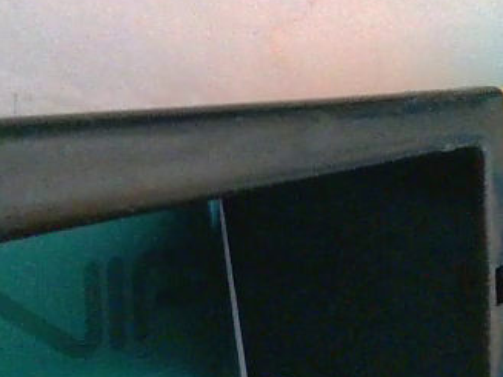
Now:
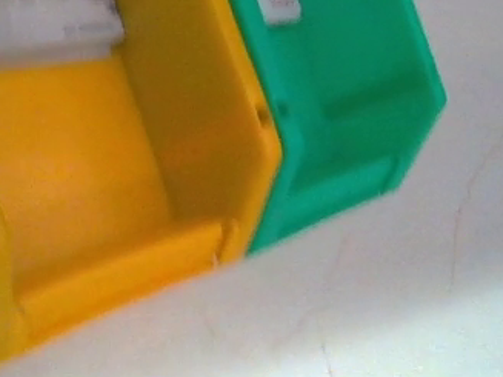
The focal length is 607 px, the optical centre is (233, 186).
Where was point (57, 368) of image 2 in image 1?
out of view
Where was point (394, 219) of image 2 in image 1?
out of view
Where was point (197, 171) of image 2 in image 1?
out of view
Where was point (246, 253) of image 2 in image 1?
out of view
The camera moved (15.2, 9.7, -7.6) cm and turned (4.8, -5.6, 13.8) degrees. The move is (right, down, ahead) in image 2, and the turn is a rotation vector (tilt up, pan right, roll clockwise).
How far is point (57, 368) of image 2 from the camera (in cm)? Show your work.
Match in image 1: out of view, so can't triangulate
Depth ≈ 25.1 cm
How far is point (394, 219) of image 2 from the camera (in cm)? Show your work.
Match in image 1: out of view, so can't triangulate
Depth ≈ 39.0 cm
